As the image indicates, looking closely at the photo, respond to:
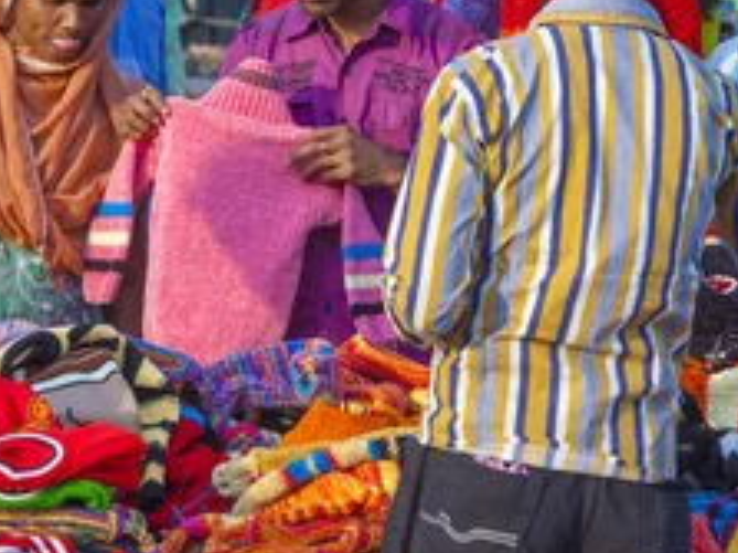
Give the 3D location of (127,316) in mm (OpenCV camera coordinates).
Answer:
(-447, 74, 5237)

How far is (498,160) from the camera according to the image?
4.07 metres

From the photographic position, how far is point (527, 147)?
13.3 feet

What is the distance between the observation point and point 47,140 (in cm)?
515

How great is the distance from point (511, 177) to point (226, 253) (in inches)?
43.4

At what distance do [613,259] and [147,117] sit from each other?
1.30 m

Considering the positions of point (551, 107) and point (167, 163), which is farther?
point (167, 163)

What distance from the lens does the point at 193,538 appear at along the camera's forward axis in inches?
183

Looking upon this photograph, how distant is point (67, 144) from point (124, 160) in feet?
0.41

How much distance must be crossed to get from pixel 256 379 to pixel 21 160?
0.59 m

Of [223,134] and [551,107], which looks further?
[223,134]

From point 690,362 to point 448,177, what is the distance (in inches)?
37.8

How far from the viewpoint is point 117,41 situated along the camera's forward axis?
21.8 feet

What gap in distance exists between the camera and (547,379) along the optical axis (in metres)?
4.13

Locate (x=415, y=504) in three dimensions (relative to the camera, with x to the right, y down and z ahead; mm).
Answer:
(70, 343, 4255)

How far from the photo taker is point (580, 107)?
4.06m

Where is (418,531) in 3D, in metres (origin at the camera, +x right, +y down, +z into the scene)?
(0.07, 0.38, 4.24)

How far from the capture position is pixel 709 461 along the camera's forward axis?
4.85 m

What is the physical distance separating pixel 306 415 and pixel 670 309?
91 centimetres

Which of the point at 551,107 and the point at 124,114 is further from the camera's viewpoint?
the point at 124,114

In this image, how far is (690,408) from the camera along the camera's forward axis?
195 inches
